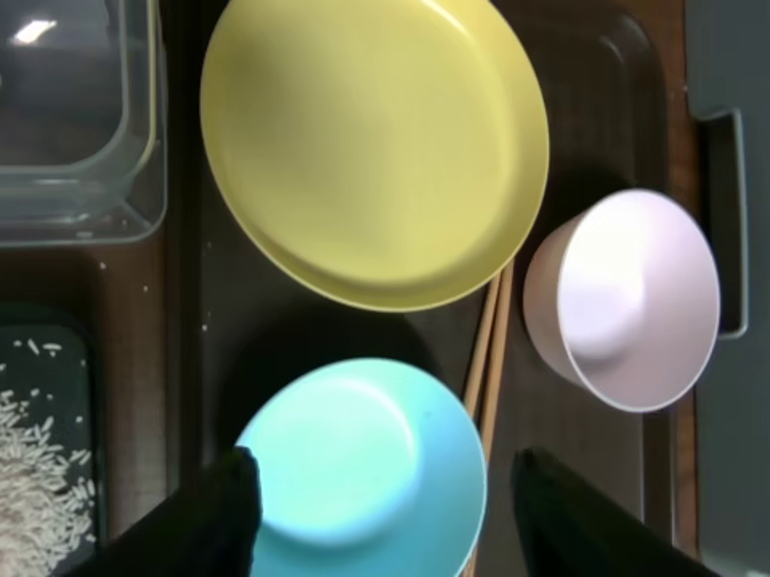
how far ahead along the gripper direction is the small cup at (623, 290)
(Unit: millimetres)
225 mm
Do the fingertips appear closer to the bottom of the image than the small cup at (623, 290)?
Yes
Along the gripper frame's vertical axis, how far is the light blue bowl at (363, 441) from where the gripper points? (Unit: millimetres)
Down 115 mm
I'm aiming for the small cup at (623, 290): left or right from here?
Right
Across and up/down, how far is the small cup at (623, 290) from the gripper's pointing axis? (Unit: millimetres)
Right 152 mm, down 73 mm
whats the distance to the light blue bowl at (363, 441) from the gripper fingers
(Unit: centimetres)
17.6 cm
